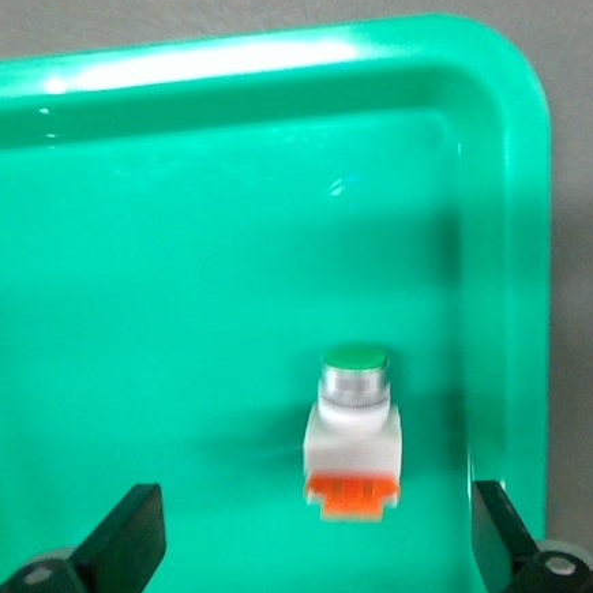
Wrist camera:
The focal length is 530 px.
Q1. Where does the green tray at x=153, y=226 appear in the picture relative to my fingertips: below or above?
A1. The green tray at x=153, y=226 appears above the fingertips in the picture.

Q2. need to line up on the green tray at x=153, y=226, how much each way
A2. Go 2.6 inches to the left and 3.7 inches up.

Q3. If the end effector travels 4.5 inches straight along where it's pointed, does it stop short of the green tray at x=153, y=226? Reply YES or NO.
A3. NO

